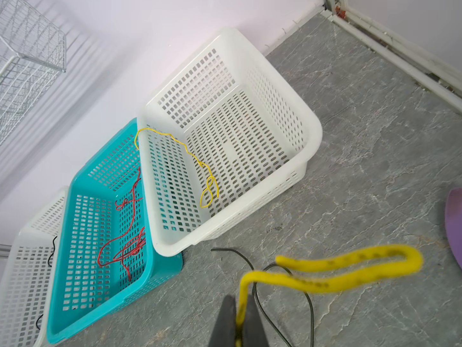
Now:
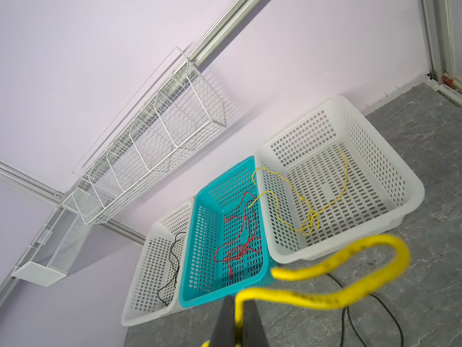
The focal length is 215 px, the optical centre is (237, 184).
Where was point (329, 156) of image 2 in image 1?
[230, 108]
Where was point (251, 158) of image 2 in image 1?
[134, 121]
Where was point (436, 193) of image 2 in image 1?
[336, 135]
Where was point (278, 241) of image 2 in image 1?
[167, 225]
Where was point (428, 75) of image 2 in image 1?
[323, 5]
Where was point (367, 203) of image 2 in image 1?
[270, 158]
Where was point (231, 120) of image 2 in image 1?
[95, 68]
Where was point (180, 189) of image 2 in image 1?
[51, 177]
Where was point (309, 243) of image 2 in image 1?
[212, 217]
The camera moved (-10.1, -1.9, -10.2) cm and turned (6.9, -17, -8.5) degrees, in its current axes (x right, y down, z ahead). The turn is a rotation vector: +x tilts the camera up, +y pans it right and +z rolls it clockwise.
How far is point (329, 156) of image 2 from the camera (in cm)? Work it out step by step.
In image 1: (230, 108)
Lens distortion: small, but non-square pixels can throw off triangulation
Depth by eye ≈ 57.2 cm
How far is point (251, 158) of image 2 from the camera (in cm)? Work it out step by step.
In image 1: (134, 121)
Lens distortion: small
Without the rotation = (134, 121) rotated by (-6.9, 17, 8.5) degrees = (213, 144)
Shift in x = 213 − 251 = -38 px
Pixels from centre = 213 − 237 = -24 px
Depth = (focal length × move right − pixels from centre × move ahead) ÷ shift = (215 × (-10.1) − (-24) × (-10.2)) ÷ (-38) = (-2171.5 − 244.8) ÷ (-38) = -2416.3 ÷ (-38) = 63.6 cm
